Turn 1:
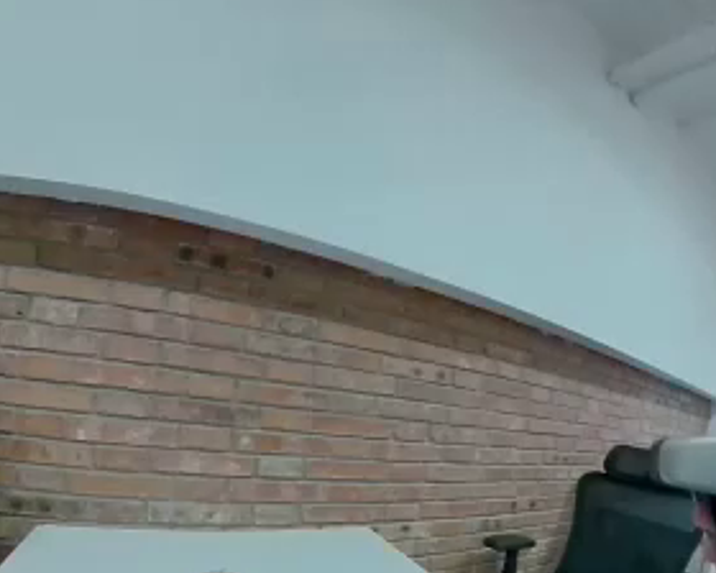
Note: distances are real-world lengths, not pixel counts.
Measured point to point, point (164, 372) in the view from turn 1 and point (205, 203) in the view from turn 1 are 36.7 centimetres apart.
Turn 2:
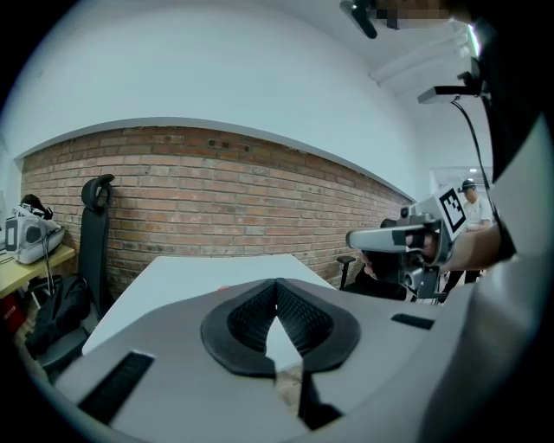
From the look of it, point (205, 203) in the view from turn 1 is 81.0 centimetres from the camera.
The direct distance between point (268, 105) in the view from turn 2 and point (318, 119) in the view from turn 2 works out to 32.2 centimetres.
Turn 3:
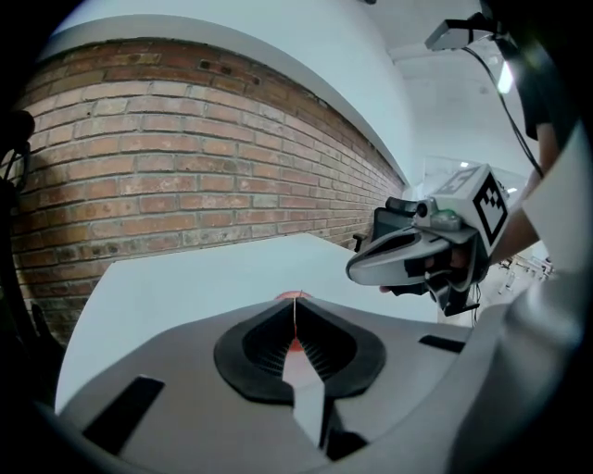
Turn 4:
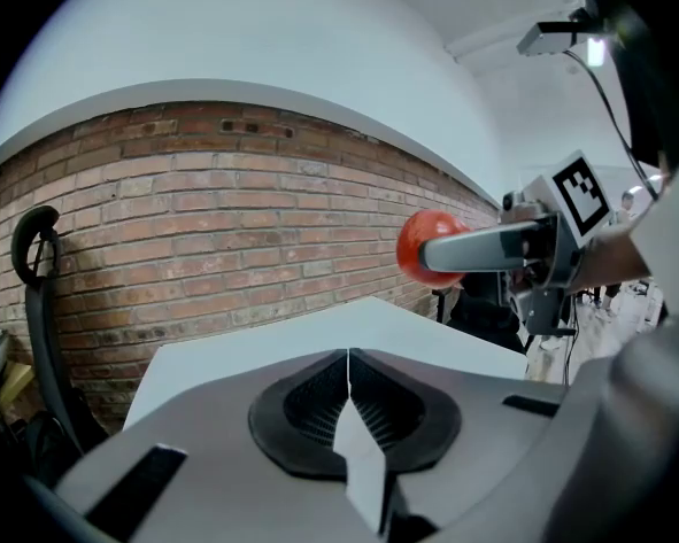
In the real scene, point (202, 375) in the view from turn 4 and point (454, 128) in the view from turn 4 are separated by 160.3 centimetres, point to point.
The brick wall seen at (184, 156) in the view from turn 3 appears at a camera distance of 31.3 centimetres.
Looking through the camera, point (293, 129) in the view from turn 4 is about 47.6 centimetres away.
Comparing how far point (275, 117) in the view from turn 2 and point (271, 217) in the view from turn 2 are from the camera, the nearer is point (275, 117) in the view from turn 2.
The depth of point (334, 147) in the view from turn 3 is 71.5 centimetres.
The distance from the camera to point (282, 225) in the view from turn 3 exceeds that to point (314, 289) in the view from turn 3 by 31.4 centimetres.
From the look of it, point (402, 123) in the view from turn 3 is 110.4 centimetres from the camera.
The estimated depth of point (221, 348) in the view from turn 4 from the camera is 40.5 centimetres.
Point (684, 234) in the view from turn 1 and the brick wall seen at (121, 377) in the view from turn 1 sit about 260.8 centimetres from each other.
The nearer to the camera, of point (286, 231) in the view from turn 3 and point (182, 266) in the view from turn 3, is point (182, 266) in the view from turn 3.
